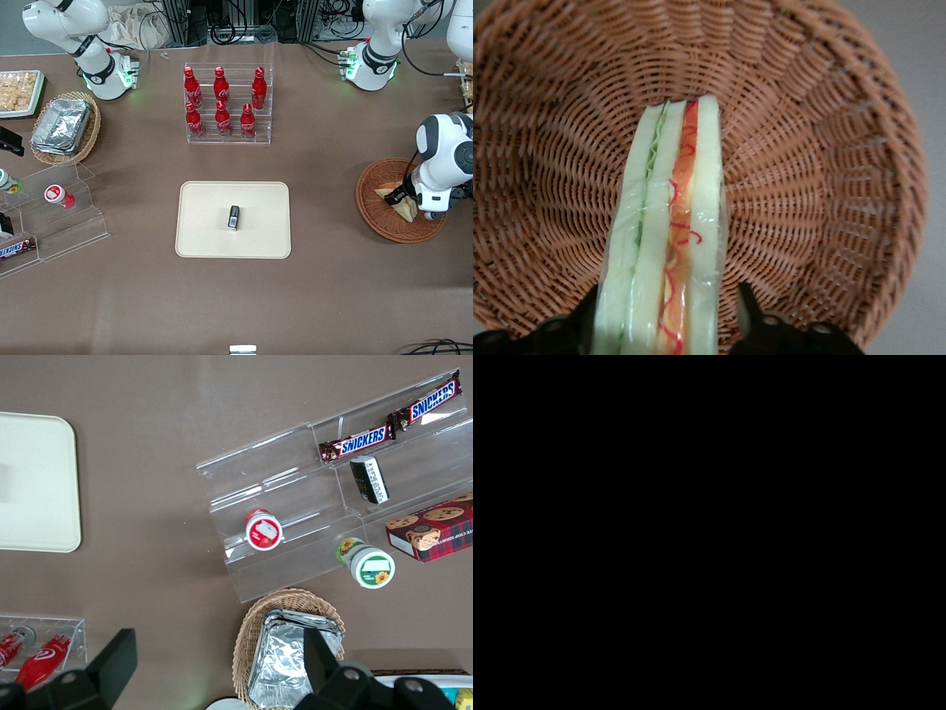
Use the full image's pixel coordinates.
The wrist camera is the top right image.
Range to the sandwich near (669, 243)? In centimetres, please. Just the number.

12.5

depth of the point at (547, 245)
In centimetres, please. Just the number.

22.0

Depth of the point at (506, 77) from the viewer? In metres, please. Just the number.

0.170

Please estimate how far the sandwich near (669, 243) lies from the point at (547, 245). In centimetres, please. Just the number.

14.6

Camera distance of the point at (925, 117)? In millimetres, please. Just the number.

195

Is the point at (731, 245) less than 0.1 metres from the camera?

No

